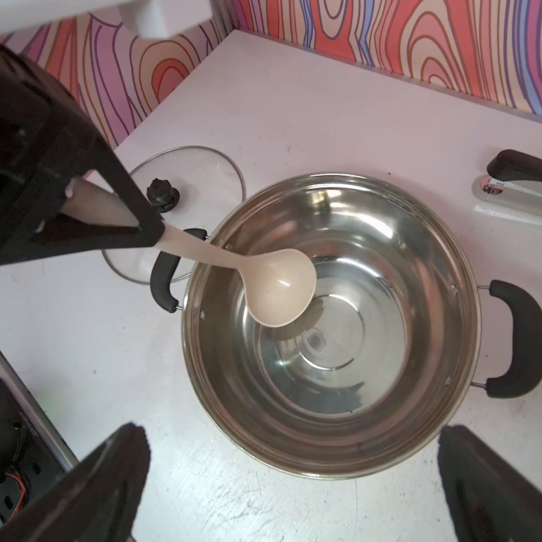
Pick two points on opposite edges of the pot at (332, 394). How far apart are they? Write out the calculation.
Physical size: about 25.5 cm
Edges: (198, 397), (464, 254)
Apparent size = sqrt((464 - 198)^2 + (397 - 254)^2) = 302 px
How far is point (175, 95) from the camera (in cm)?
61.7
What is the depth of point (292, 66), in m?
0.592
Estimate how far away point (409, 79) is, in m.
0.536
